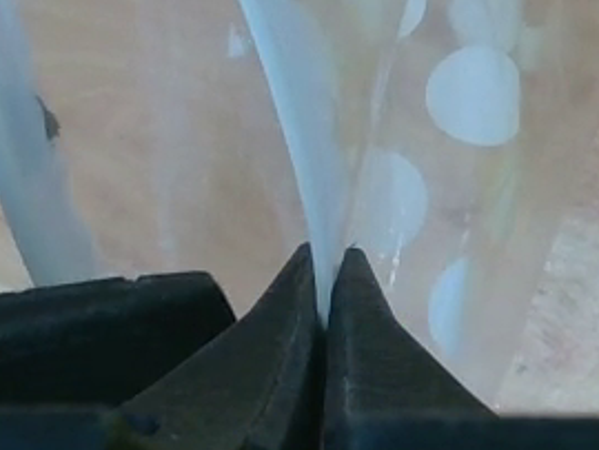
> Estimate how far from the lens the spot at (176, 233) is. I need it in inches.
about 14.1 in
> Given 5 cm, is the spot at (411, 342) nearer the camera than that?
nope
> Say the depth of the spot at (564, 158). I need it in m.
about 0.333 m
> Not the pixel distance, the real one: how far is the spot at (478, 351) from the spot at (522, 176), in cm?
about 7.2 cm
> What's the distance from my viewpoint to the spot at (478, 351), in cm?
about 34.5 cm
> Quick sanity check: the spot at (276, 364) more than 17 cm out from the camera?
nope
